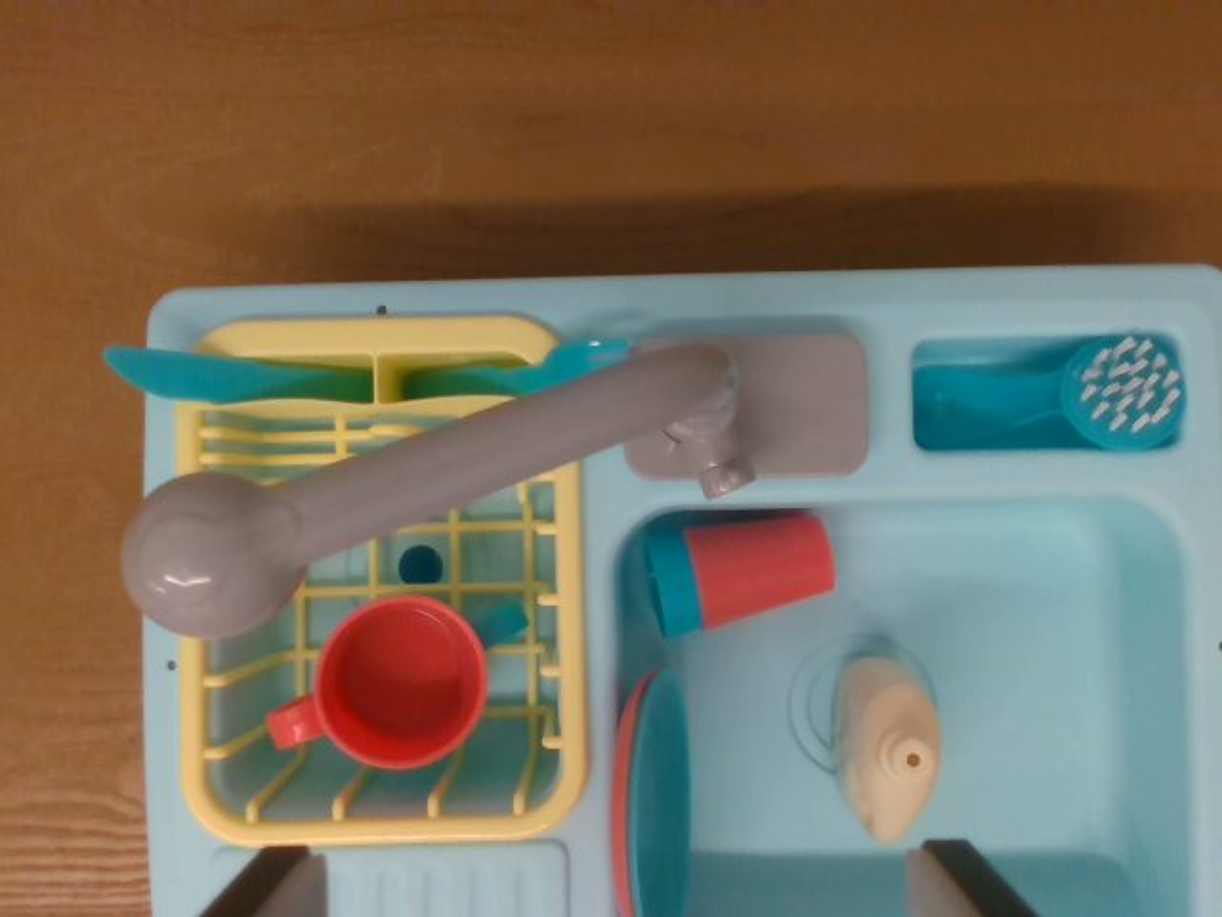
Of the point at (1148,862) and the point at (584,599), the point at (1148,862) is lower.
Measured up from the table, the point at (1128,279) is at 10 cm.
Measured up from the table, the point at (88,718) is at 0 cm.
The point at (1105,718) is 4 cm above the table.
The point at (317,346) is 11 cm above the table.
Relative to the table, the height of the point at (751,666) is 3 cm.
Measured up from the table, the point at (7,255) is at 0 cm.
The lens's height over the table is 51 cm.
